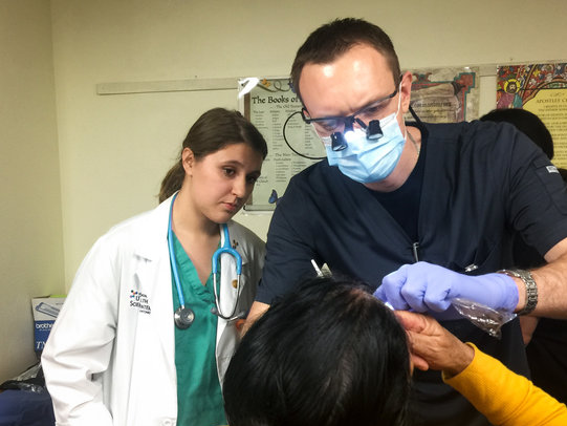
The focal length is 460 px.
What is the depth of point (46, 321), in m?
2.197
